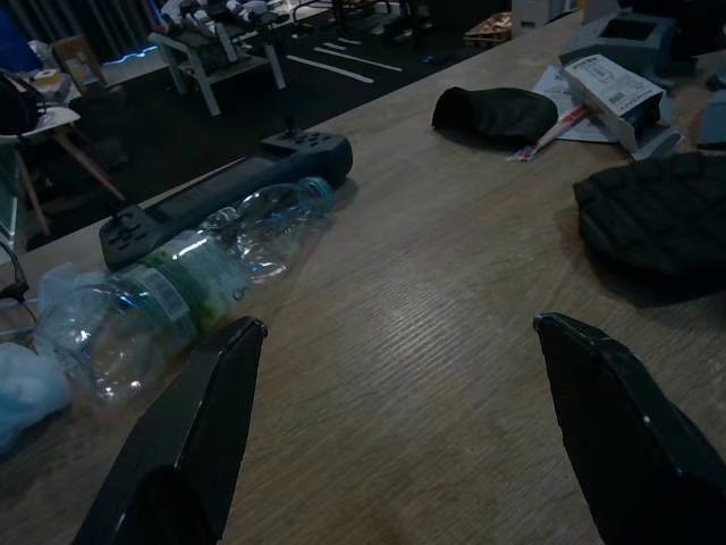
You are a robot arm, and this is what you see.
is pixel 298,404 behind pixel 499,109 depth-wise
no
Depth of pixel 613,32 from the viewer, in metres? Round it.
0.46
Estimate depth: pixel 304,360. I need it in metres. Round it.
0.26
